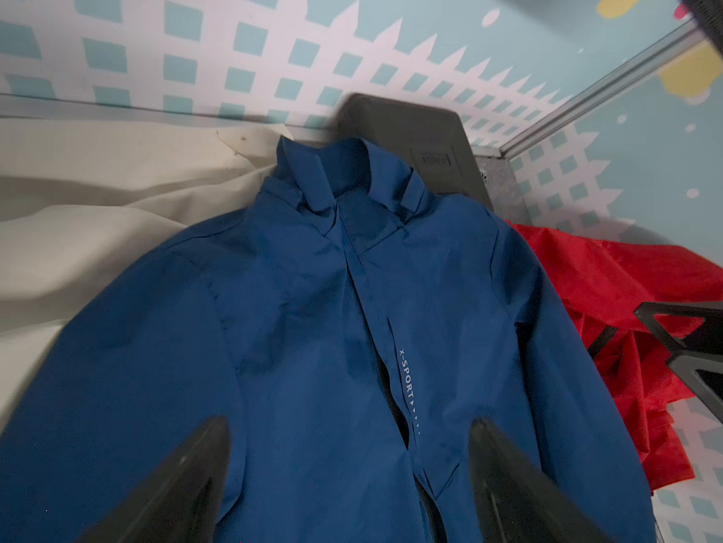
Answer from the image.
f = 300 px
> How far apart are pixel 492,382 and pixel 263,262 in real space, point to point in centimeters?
35.3 centimeters.
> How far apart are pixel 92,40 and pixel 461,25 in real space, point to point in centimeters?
38.8 centimeters.
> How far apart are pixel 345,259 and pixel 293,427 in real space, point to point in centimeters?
15.6 centimeters.
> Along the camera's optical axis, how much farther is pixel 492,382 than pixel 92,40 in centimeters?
18.2 centimeters.
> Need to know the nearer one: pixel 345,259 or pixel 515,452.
Pixel 515,452.
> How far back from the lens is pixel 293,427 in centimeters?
21.5 centimeters.
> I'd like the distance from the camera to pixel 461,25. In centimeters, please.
37.1 centimeters.
